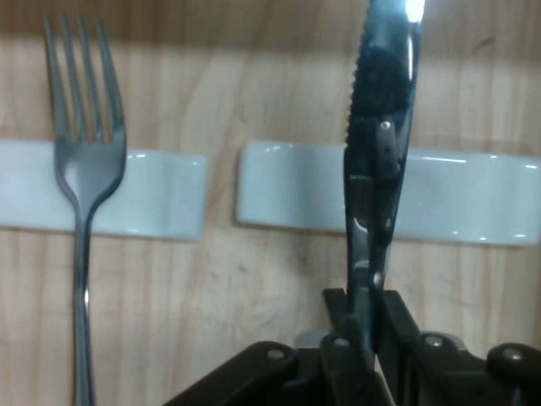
(1) Is the fork at [84, 153] more than 50 centimeters from where the picture was taken?
Solution: No.
(2) Who's farther from the camera here, pixel [324, 198] or the knife at [381, 123]?
Solution: pixel [324, 198]
(3) depth from camera for pixel [461, 72]
[centimeters] Round it. Just the number.
Solution: 24
(4) 12 centimeters — is pixel [433, 290] closer than that to the camera?
Solution: No.
(5) Compute the depth of pixel [268, 381] in camera coordinates. [centimeters] Round it. Just the number.
Solution: 13
